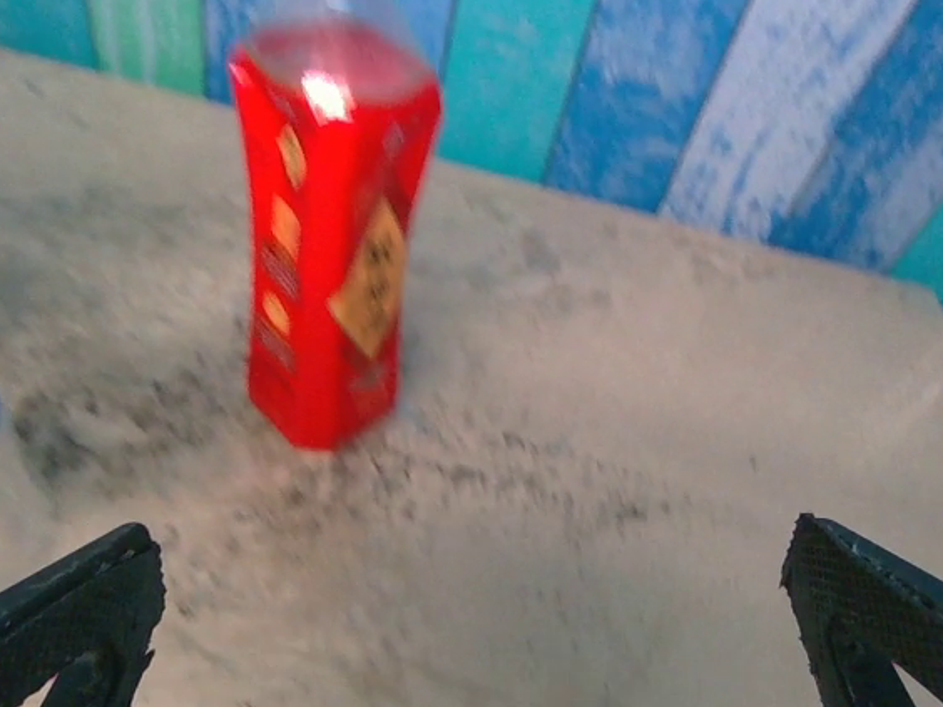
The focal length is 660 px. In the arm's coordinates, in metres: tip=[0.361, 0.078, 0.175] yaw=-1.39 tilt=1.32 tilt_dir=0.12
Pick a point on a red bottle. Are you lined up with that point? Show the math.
Red bottle: at (335, 86)
Spot straight below the gripper: below the image
Offset right in the image ≈ -0.042 m
Offset up in the image ≈ 0.140 m
Image right, in the arm's axes = (cos(yaw), sin(yaw)) = (cos(-1.39), sin(-1.39)) = (0.180, -0.984)
Image up, in the arm's axes = (-sin(yaw), cos(yaw)) = (0.984, 0.180)
Move = offset right · image right + offset up · image up = -0.042 · (0.180, -0.984) + 0.140 · (0.984, 0.180) = (0.130, 0.067) m
Target = tip + move = (0.361, 0.078) + (0.130, 0.067) = (0.491, 0.145) m
Distance to move = √(0.130² + 0.067²) = 0.146 m
Lined up (within 0.02 m)? 0.146 ≥ 0.02, so no
